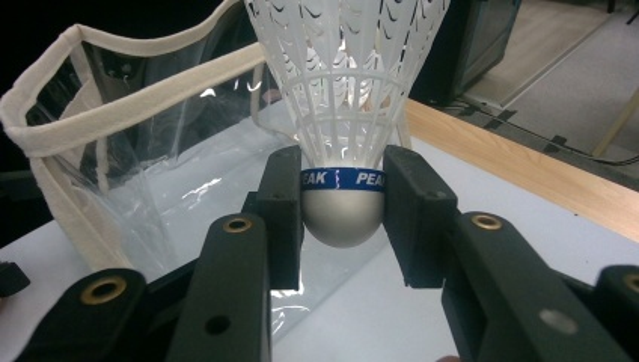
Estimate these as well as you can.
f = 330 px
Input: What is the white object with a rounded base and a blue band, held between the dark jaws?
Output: A badminton shuttlecock
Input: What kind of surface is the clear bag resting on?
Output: It is resting on a pale tabletop with a wood-coloured edge.
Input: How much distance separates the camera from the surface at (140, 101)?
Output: about 5.0 in
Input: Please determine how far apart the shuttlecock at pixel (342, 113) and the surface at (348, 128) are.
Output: about 0.2 in
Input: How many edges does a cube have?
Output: A cube has 12 edges.
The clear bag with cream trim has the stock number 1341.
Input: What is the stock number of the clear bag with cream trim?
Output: The clear bag's stock number is 1341.
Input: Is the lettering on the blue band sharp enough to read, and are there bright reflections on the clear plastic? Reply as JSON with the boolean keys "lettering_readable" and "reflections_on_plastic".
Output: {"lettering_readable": true, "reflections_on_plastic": true}
